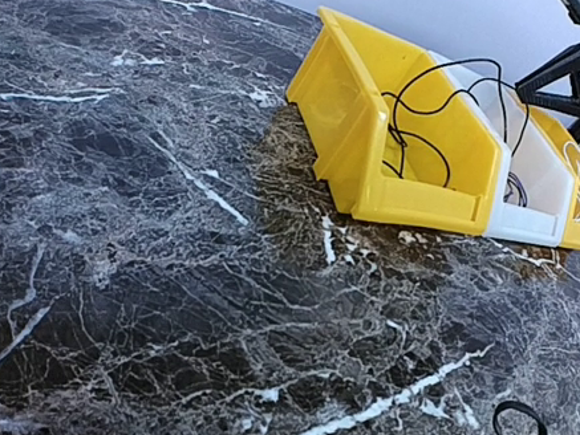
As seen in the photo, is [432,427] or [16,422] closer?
[16,422]

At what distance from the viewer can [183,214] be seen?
246 millimetres

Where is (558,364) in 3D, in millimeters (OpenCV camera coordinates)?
(211, 114, 303)

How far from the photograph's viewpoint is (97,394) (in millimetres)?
163

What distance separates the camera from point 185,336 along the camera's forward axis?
0.198m

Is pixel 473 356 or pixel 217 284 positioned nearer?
pixel 217 284

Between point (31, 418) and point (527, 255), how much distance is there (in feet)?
1.347

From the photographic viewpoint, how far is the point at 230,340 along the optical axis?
0.207 m

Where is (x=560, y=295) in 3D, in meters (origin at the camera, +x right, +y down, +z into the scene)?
(0.255, 0.070, 0.373)

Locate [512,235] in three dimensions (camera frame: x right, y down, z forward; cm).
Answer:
(17.9, 1.2, 33.7)

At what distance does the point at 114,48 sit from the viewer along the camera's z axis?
12.67 inches

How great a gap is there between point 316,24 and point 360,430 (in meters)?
0.477

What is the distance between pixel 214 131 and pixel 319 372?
174 millimetres

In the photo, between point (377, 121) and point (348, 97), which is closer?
point (377, 121)

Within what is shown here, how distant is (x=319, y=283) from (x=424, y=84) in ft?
0.738

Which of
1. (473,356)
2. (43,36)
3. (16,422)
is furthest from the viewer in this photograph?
(43,36)

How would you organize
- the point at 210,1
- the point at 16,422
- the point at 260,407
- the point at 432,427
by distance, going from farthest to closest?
the point at 210,1, the point at 432,427, the point at 260,407, the point at 16,422

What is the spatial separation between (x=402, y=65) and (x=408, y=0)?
28.0 centimetres

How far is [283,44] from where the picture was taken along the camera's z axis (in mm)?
451

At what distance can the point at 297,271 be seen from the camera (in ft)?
0.833

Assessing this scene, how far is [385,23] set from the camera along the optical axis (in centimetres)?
62.2

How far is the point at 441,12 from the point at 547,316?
0.484 meters

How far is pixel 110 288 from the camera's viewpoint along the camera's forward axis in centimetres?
19.7
